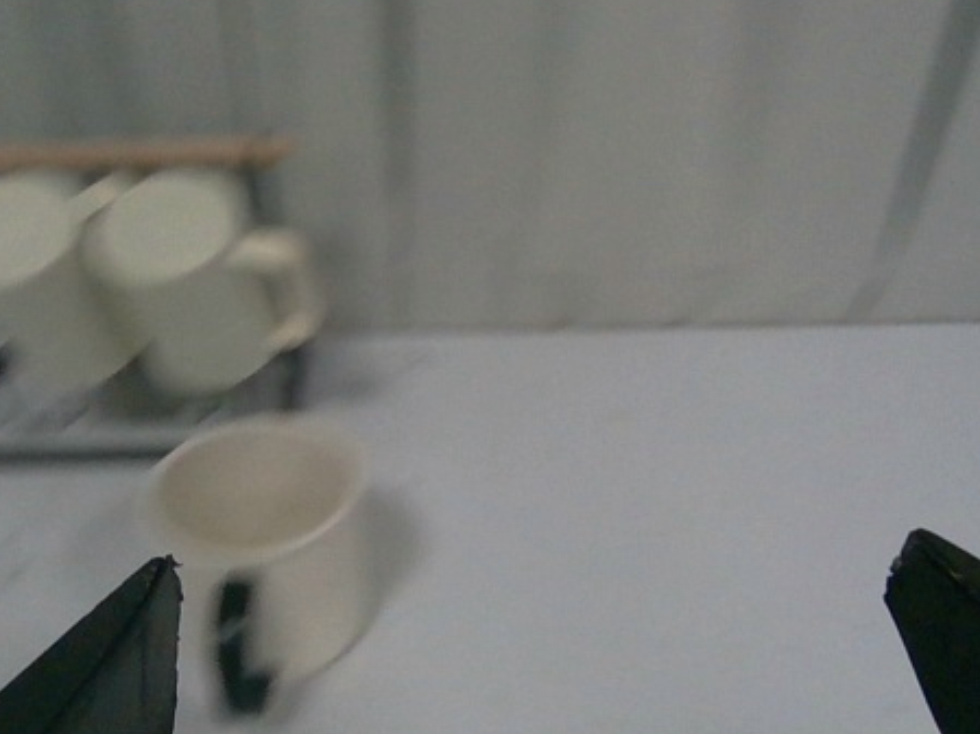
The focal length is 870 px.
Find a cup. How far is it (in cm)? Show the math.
Position in the image: (256, 503)
Edges: (223, 426), (329, 661)
Size in pixels = √((329 − 223)² + (661 − 426)²) = 258 px
True size ≈ 12.0 cm
Distance from the camera = focal length × true size ÷ size in pixels = 870 × 12.0 ÷ 258 = 40.5 cm
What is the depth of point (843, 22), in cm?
49.6
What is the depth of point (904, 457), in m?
0.522
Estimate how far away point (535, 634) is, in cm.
41.4
